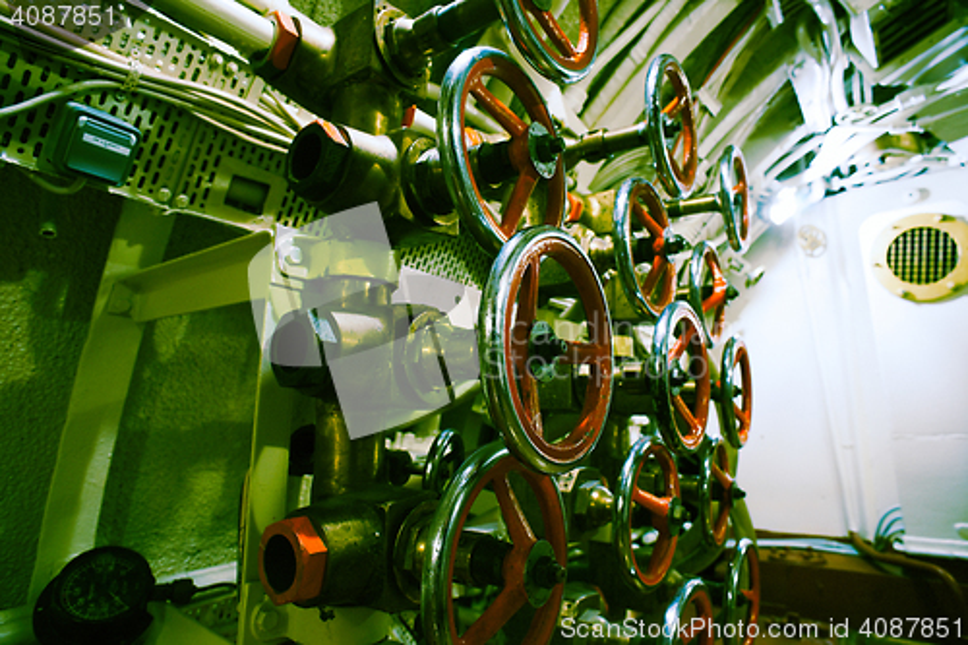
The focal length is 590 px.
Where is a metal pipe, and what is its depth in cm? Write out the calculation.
Location: (343, 456)
Edges: (328, 401), (351, 489)
Apparent size = sqrt((351 - 328)^2 + (489 - 401)^2) = 91 px
Physical size: about 8.4 cm
Distance = focal length * physical size / apparent size = 590 * 8.4 / 91 = 54.5 cm
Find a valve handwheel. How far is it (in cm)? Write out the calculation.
Location: (541, 349)
Edges: (535, 227), (550, 471)
Apparent size = sqrt((550 - 535)^2 + (471 - 227)^2) = 244 px
Physical size: about 19.2 cm
Distance = focal length * physical size / apparent size = 590 * 19.2 / 244 = 46.4 cm
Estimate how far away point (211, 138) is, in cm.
63.9
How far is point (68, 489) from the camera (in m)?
0.605
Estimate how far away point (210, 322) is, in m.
0.765
